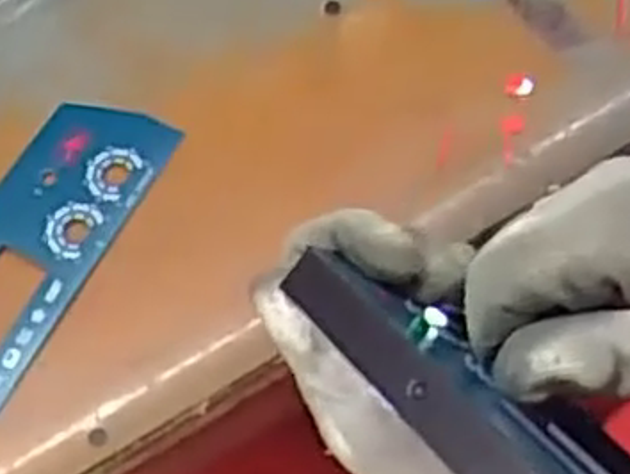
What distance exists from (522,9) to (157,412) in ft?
0.773

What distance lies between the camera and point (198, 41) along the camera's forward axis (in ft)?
1.748

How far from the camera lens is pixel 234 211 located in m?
0.517

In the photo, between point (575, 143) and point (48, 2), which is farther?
point (48, 2)

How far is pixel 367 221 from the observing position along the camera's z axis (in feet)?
1.205

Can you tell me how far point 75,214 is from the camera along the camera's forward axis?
1.622 ft

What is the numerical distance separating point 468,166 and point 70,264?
0.565ft

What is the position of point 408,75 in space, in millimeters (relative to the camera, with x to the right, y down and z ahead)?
(40, -70, 515)

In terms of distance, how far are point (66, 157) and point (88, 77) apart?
1.81 inches

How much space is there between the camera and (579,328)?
0.334 metres

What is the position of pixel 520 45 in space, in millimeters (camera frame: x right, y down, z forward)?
(89, -83, 517)

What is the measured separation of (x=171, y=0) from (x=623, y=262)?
29.0cm

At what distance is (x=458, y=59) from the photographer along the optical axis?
51.8cm

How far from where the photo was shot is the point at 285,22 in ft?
1.747

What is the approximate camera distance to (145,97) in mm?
520

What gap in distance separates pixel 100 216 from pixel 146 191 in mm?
22

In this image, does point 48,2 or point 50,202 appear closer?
point 50,202

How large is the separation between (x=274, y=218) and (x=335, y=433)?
0.179m

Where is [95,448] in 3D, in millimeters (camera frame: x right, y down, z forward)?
(-83, 80, 454)

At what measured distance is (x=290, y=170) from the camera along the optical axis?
514 millimetres

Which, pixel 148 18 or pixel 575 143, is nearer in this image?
pixel 575 143
